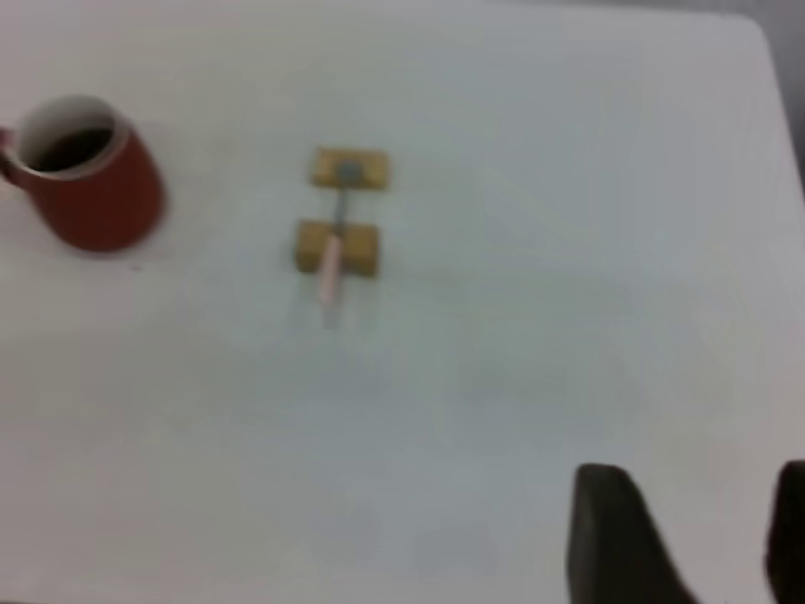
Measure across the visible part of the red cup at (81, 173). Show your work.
Real span ≈ 8.9 cm
Opposite edges: (39, 212), (133, 127)
Span in the image = √((133 - 39)² + (212 - 127)²) = 127 px
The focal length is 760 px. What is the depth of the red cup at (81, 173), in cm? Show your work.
Depth = focal length · real span / span in the image = 760 · 8.9 / 127 = 53.3 cm
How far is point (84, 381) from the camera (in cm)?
53.5
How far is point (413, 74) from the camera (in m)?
0.69
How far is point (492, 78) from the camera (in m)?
0.69
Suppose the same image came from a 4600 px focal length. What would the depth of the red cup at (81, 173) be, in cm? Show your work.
Depth = focal length · real span / span in the image = 4600 · 8.9 / 127 = 322.4 cm
